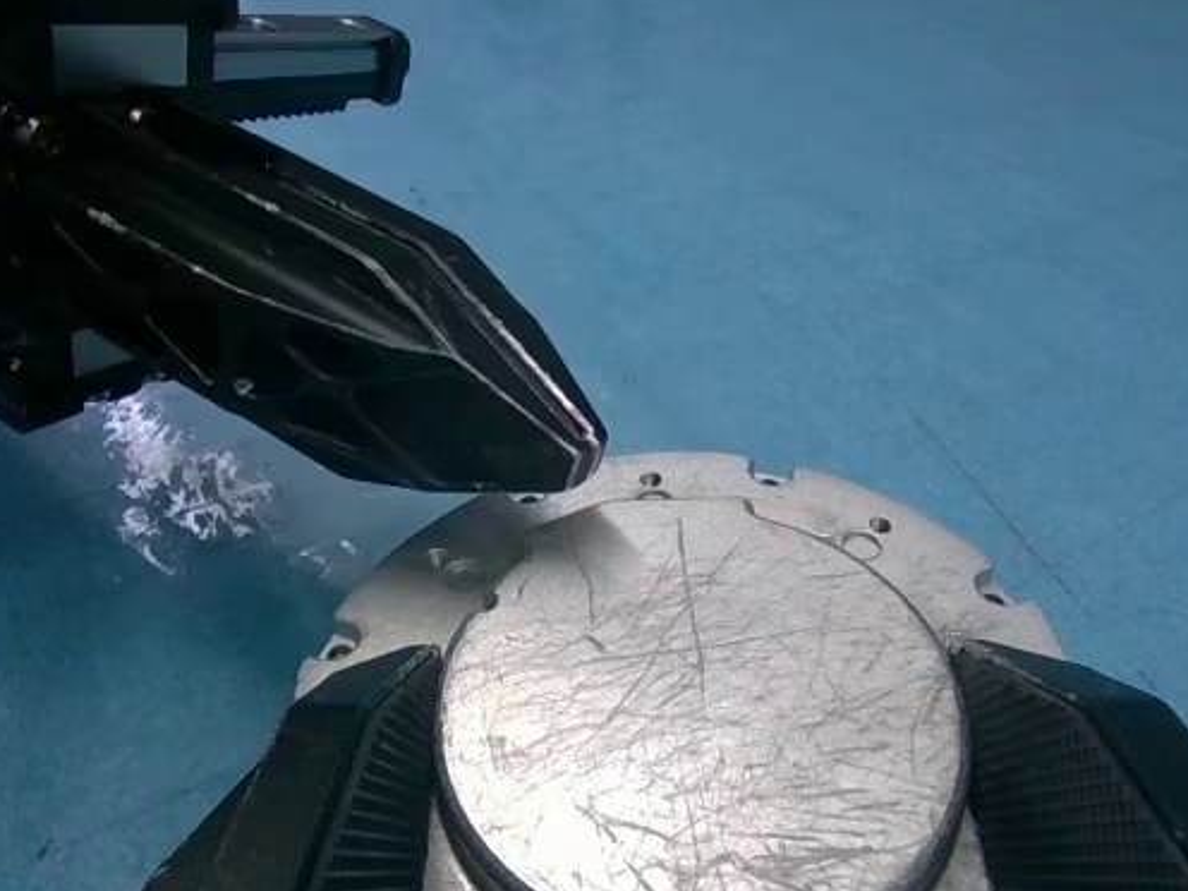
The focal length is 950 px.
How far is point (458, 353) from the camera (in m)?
0.099
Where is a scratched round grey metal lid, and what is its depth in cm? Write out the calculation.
Position in the image: (705, 722)
Edges: (468, 624), (933, 878)
Size in pixels = sqrt((933 - 468)^2 + (878 - 624)^2) = 530 px
Real size ≈ 5.2 cm
Distance = focal length * real size / size in pixels = 950 * 5.2 / 530 = 9.3 cm
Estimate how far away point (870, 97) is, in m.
0.306
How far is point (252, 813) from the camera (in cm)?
7.0
